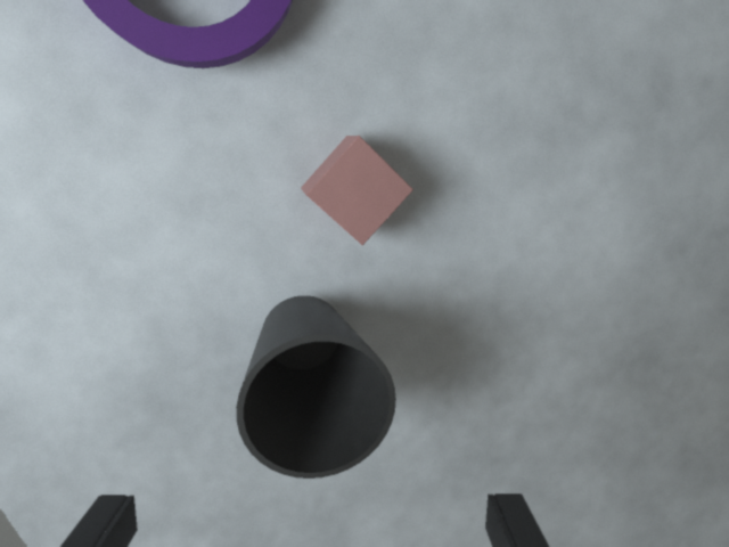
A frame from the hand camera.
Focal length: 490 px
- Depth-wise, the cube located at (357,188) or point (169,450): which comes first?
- the cube located at (357,188)
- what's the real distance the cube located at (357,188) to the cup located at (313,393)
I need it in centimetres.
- 11.8 centimeters
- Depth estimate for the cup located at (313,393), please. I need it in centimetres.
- 27.9 centimeters
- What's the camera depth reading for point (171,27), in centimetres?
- 22.3 centimeters
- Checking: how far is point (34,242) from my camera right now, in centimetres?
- 25.7 centimeters
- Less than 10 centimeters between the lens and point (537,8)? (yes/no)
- no
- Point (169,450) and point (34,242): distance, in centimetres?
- 14.3 centimeters
